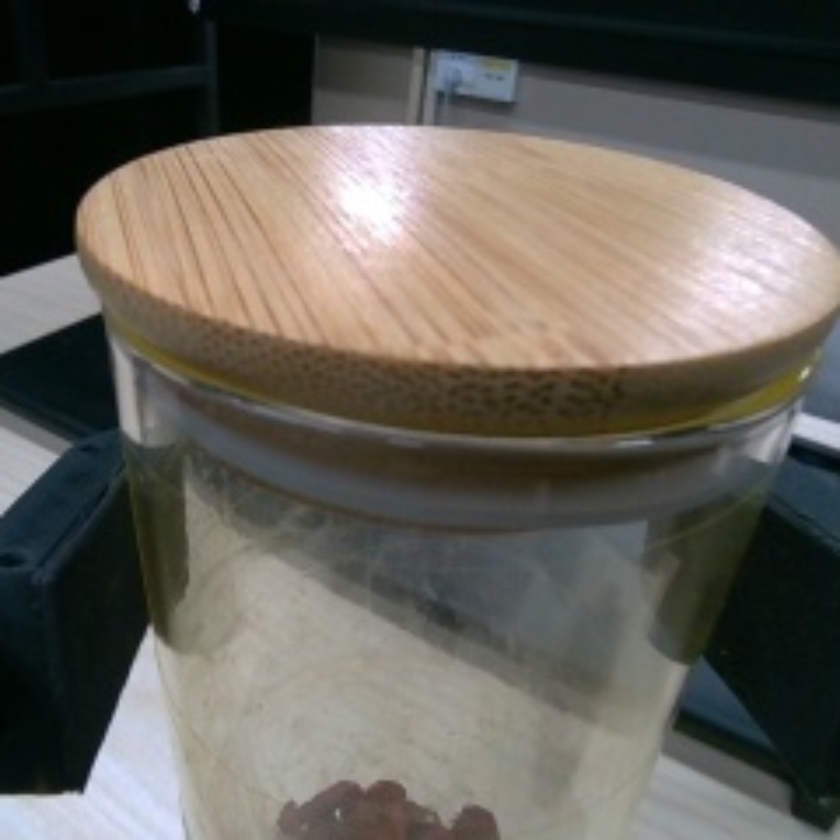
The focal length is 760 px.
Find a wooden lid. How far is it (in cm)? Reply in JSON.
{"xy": [418, 278], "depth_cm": 5.8}
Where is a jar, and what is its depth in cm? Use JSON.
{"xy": [463, 330], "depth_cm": 5.0}
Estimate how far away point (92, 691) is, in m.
0.08
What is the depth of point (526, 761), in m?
0.06
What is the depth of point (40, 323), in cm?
45.3
